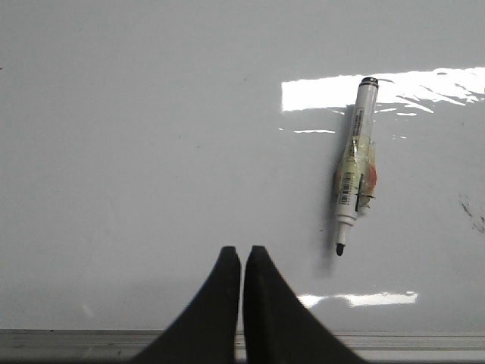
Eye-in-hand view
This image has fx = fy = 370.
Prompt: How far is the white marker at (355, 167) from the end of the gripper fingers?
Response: That's about 16.7 cm.

